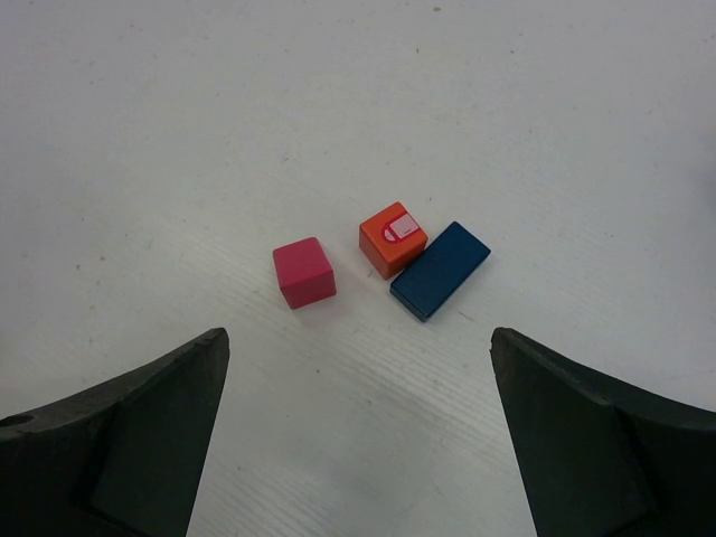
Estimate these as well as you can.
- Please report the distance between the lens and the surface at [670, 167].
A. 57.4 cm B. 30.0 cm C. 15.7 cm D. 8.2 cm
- B
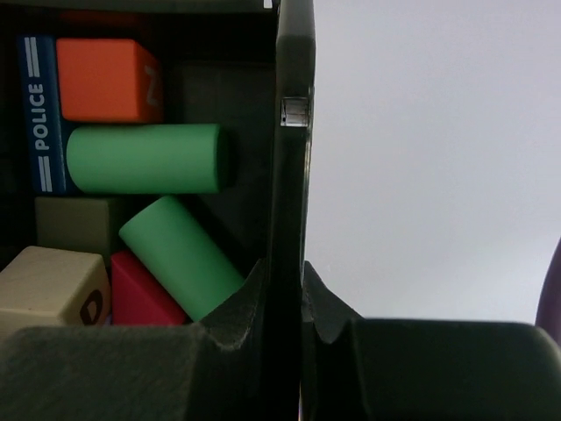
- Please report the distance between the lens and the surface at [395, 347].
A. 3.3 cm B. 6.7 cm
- A
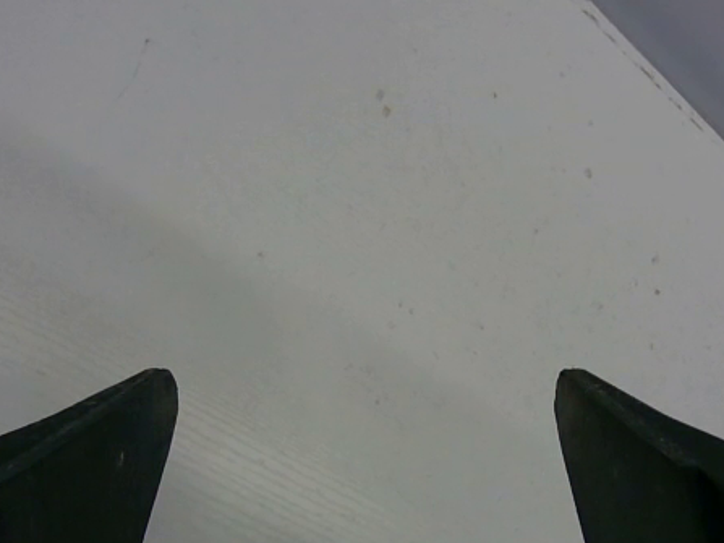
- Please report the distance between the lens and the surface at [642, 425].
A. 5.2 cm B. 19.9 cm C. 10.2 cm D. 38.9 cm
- C
